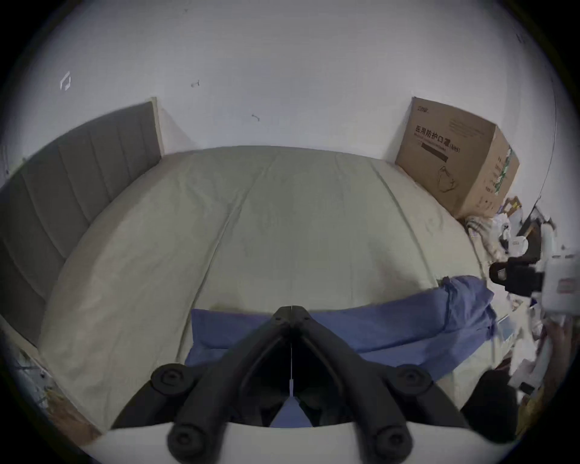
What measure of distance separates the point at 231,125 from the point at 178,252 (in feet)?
2.602

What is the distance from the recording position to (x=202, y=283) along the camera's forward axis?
25.5 centimetres

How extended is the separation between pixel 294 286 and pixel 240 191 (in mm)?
329

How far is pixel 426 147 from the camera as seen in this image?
67.3 centimetres

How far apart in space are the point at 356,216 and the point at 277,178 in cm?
28.8

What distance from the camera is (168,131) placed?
0.726 metres

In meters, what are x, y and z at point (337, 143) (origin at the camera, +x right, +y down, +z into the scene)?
(0.276, -0.519, 0.894)

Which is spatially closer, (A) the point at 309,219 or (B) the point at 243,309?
(B) the point at 243,309

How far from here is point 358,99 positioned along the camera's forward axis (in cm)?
70.6

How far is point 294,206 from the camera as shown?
1.448 ft

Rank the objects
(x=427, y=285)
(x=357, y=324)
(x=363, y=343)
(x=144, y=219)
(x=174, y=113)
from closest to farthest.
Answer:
1. (x=363, y=343)
2. (x=357, y=324)
3. (x=427, y=285)
4. (x=144, y=219)
5. (x=174, y=113)

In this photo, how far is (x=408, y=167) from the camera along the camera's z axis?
85.1cm

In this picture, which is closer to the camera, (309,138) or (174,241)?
(174,241)

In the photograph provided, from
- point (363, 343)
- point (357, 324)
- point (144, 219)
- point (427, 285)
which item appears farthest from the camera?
point (144, 219)

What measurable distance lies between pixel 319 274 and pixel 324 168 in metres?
0.520

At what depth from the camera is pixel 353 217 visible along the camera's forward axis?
1.417 ft

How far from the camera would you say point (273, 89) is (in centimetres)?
66.7

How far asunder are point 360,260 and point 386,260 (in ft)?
0.214

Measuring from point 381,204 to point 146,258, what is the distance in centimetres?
65.6

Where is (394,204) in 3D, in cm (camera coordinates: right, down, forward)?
(35.9, -9.6, 51.7)

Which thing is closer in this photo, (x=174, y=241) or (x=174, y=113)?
(x=174, y=241)

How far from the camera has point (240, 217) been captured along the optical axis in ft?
1.266

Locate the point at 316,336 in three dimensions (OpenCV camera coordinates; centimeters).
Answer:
(1.2, 4.9, 7.1)
